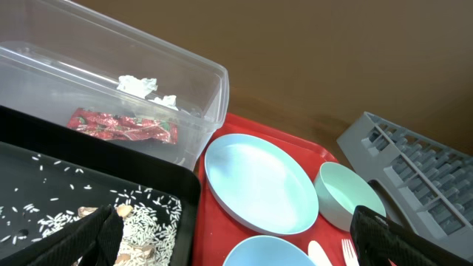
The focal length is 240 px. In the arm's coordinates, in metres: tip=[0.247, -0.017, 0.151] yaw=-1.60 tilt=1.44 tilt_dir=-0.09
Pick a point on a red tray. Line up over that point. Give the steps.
Red tray: at (220, 233)
Spot straight below the gripper: below the image
Offset right in the image ≈ 0.054 m
Offset up in the image ≈ 0.103 m
Image right, in the arm's axes = (cos(yaw), sin(yaw)) = (cos(-1.60), sin(-1.60)) = (-0.029, -1.000)
Image up, in the arm's axes = (-sin(yaw), cos(yaw)) = (1.000, -0.029)
Move = offset right * image right + offset up * image up = 0.054 * (-0.029, -1.000) + 0.103 * (1.000, -0.029) = (0.101, -0.057) m
Target = tip + move = (0.247, -0.017) + (0.101, -0.057) = (0.348, -0.074) m
Distance to move = sqrt(0.101^2 + (-0.057)^2) = 0.116 m
Lined up before moving (within 0.02 m)? 0.116 >= 0.02, so no
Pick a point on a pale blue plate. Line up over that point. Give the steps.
Pale blue plate: at (261, 187)
Spot straight below the gripper: below the image
Offset right in the image ≈ 0.114 m
Offset up in the image ≈ 0.194 m
Image right, in the arm's axes = (cos(yaw), sin(yaw)) = (cos(-1.60), sin(-1.60)) = (-0.029, -1.000)
Image up, in the arm's axes = (-sin(yaw), cos(yaw)) = (1.000, -0.029)
Move = offset right * image right + offset up * image up = 0.114 * (-0.029, -1.000) + 0.194 * (1.000, -0.029) = (0.191, -0.120) m
Target = tip + move = (0.247, -0.017) + (0.191, -0.120) = (0.438, -0.137) m
Distance to move = sqrt(0.191^2 + (-0.120)^2) = 0.226 m
Lined up before moving (within 0.02 m)? 0.226 >= 0.02, so no
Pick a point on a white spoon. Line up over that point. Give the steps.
White spoon: at (318, 255)
Spot straight below the gripper: below the image
Offset right in the image ≈ 0.180 m
Offset up in the image ≈ 0.099 m
Image right, in the arm's axes = (cos(yaw), sin(yaw)) = (cos(-1.60), sin(-1.60)) = (-0.029, -1.000)
Image up, in the arm's axes = (-sin(yaw), cos(yaw)) = (1.000, -0.029)
Move = offset right * image right + offset up * image up = 0.180 * (-0.029, -1.000) + 0.099 * (1.000, -0.029) = (0.094, -0.183) m
Target = tip + move = (0.247, -0.017) + (0.094, -0.183) = (0.341, -0.200) m
Distance to move = sqrt(0.094^2 + (-0.183)^2) = 0.206 m
Lined up before moving (within 0.02 m)? 0.206 >= 0.02, so no
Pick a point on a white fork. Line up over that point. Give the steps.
White fork: at (347, 247)
Spot straight below the gripper: below the image
Offset right in the image ≈ 0.237 m
Offset up in the image ≈ 0.124 m
Image right, in the arm's axes = (cos(yaw), sin(yaw)) = (cos(-1.60), sin(-1.60)) = (-0.029, -1.000)
Image up, in the arm's axes = (-sin(yaw), cos(yaw)) = (1.000, -0.029)
Move = offset right * image right + offset up * image up = 0.237 * (-0.029, -1.000) + 0.124 * (1.000, -0.029) = (0.117, -0.241) m
Target = tip + move = (0.247, -0.017) + (0.117, -0.241) = (0.364, -0.258) m
Distance to move = sqrt(0.117^2 + (-0.241)^2) = 0.268 m
Lined up before moving (within 0.02 m)? 0.268 >= 0.02, so no
